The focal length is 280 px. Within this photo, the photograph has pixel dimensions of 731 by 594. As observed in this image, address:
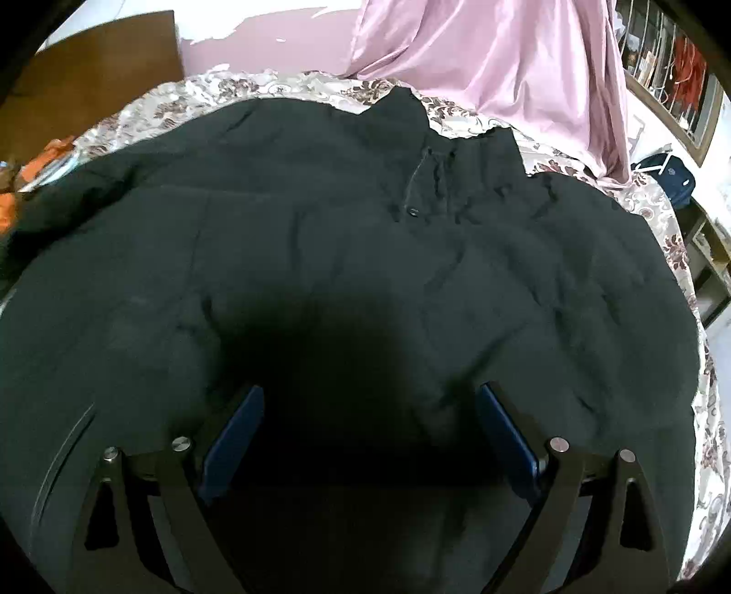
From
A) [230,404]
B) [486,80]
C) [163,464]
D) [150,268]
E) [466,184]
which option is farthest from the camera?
[486,80]

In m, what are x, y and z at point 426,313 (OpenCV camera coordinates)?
(0.030, 0.003, 0.144)

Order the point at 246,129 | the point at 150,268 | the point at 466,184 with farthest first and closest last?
the point at 466,184, the point at 246,129, the point at 150,268

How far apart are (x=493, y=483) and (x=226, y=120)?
322mm

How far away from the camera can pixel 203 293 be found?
0.389 feet

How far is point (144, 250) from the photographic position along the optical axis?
0.374ft

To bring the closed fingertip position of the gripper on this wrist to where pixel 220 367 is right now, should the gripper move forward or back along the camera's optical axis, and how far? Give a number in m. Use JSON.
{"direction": "back", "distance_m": 0.021}

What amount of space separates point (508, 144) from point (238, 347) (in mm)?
357

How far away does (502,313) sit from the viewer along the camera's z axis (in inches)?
5.97

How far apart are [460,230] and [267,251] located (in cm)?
14.0

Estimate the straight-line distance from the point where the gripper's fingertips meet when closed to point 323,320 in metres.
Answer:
0.038

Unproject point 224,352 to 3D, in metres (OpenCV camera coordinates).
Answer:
(-0.063, 0.019, 0.112)

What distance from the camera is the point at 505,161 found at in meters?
0.270

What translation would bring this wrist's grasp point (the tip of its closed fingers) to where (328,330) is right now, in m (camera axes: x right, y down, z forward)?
(-0.020, -0.026, 0.003)

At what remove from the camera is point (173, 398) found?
0.091 meters

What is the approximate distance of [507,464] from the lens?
7.7cm

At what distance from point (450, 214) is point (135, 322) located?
225 mm

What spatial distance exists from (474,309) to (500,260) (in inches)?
2.32

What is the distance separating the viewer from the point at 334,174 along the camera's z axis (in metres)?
0.197

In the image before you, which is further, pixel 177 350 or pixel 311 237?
pixel 311 237

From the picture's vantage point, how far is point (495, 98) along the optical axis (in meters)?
0.692

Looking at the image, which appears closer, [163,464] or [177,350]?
[163,464]

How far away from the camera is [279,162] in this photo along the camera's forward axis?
0.599ft

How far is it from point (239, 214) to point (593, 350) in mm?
234

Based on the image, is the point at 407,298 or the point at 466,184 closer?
the point at 407,298

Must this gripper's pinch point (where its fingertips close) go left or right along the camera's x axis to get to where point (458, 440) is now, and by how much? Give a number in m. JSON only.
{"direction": "right", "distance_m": 0.039}

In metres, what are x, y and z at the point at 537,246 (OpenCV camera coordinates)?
(0.138, -0.050, 0.197)
